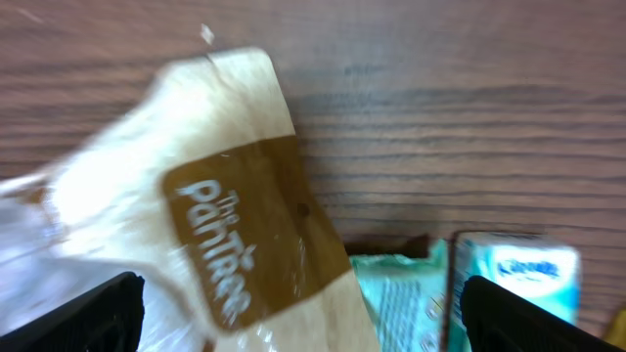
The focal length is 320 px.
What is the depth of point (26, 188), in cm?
13.9
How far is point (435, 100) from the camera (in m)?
0.167
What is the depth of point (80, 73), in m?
0.163
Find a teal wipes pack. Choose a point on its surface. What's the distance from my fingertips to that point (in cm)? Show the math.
Where the fingertips would meet: at (309, 290), depth ~ 9.5 cm
Teal wipes pack: at (401, 280), depth ~ 14.5 cm
Forward = object depth - fingertip depth = 14.5 - 9.5 = 5.0 cm
Right of the fingertips ~ 4.2 cm
Down from the fingertips ~ 1.4 cm
Total distance = sqrt(forward**2 + right**2 + down**2) = sqrt(5.0**2 + 4.2**2 + 1.4**2) = 6.7 cm
